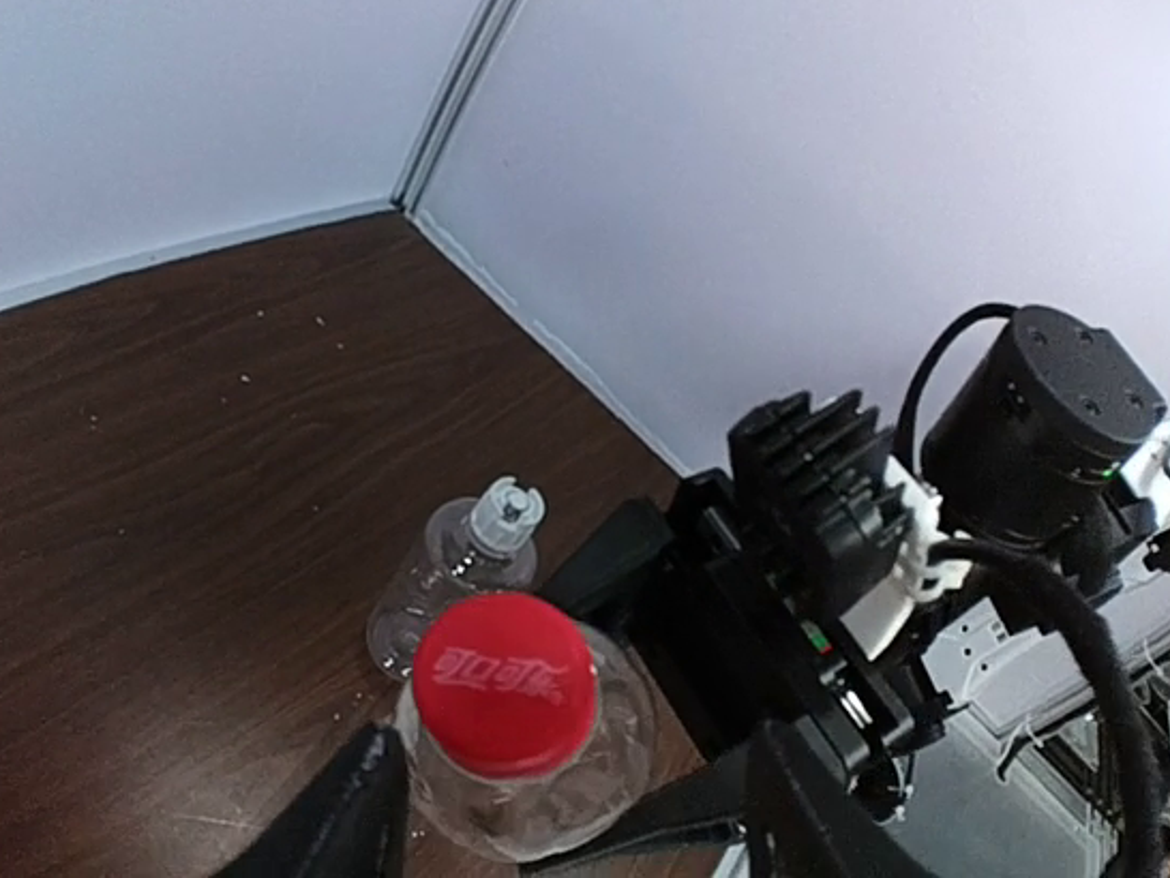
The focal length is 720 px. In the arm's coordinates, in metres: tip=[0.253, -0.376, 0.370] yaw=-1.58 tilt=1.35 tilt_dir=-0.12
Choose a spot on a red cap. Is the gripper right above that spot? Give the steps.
Red cap: at (504, 682)
Where the gripper would land: (545, 780)
Error right in the picture ≈ -0.009 m
Error up in the picture ≈ 0.013 m
Picture right, in the arm's axes = (cos(yaw), sin(yaw)) = (cos(-1.58), sin(-1.58)) = (-0.009, -1.000)
Picture up, in the arm's axes = (-sin(yaw), cos(yaw)) = (1.000, -0.009)
Move = error right × picture right + error up × picture up = -0.009 × (-0.009, -1.000) + 0.013 × (1.000, -0.009) = (0.013, 0.009) m
New position = tip + move = (0.253, -0.376) + (0.013, 0.009) = (0.266, -0.367) m
Distance to move = √(0.013² + 0.009²) = 0.016 m
Lined up (within 0.02 m)? 0.016 < 0.02, so yes
